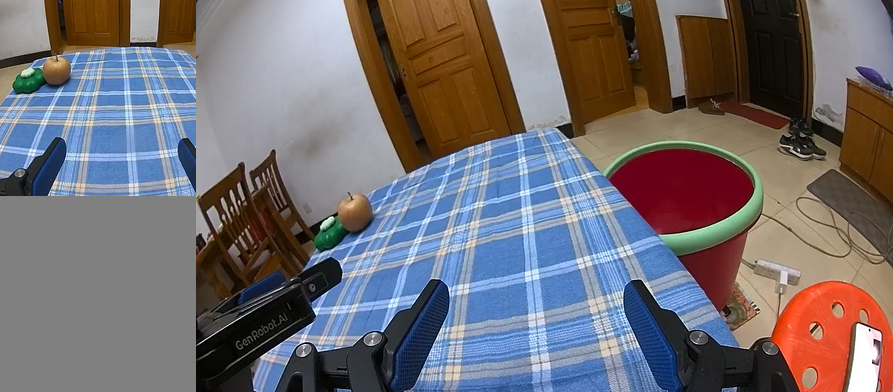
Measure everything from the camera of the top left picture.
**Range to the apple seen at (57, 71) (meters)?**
approx. 0.344 m

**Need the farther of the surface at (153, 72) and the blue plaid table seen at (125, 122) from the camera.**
the surface at (153, 72)

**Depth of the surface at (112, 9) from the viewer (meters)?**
approx. 1.799 m

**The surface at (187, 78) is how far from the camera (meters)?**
approx. 0.354 m

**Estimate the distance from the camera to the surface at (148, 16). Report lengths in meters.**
approx. 1.650 m

